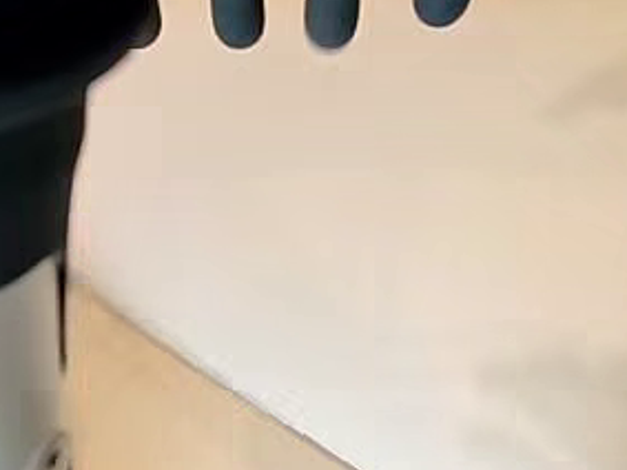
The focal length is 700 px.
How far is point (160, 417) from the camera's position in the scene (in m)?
0.464

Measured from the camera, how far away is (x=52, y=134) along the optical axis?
62 mm

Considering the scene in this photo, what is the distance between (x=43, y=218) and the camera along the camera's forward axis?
68 mm

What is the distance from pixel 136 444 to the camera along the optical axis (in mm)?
466

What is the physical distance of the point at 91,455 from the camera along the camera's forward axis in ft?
1.591

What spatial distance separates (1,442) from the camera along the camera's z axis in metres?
0.089
